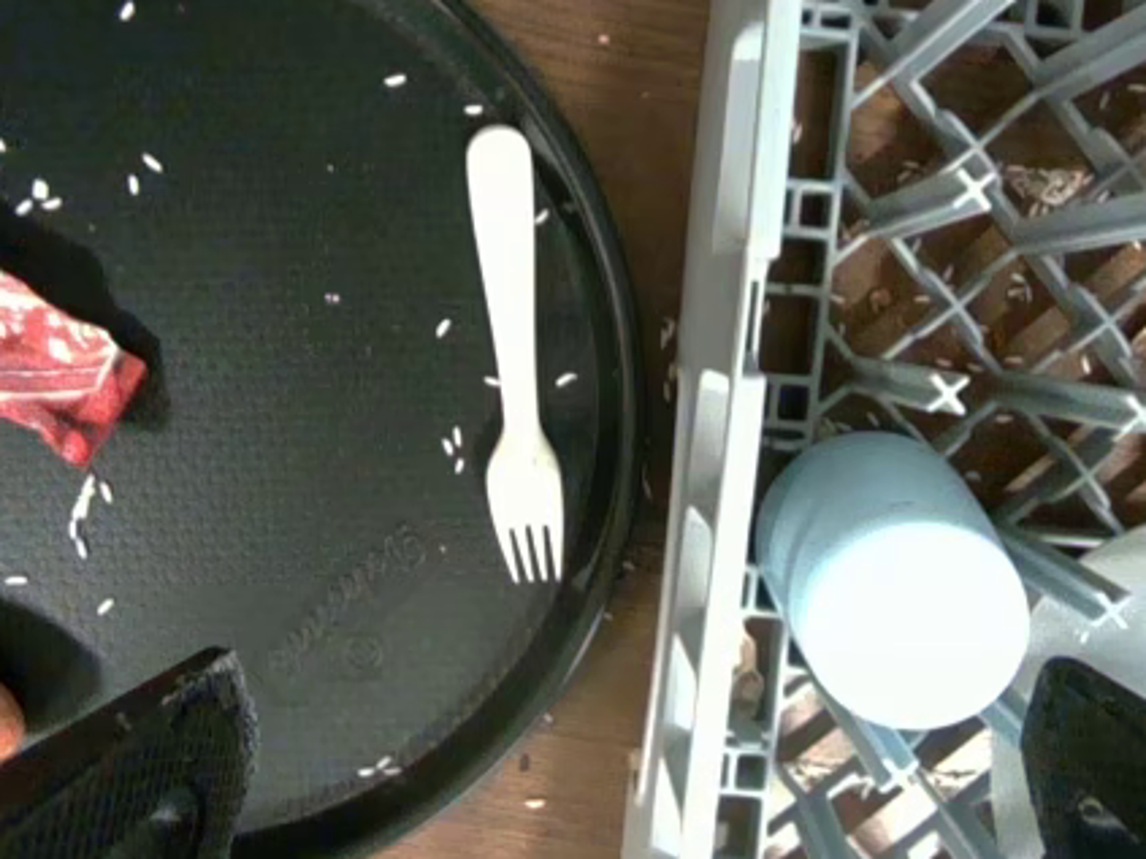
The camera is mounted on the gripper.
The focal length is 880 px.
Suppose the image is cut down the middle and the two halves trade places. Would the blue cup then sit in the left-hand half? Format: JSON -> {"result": "yes"}
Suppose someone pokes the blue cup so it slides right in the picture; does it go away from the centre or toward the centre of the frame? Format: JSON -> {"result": "away from the centre"}
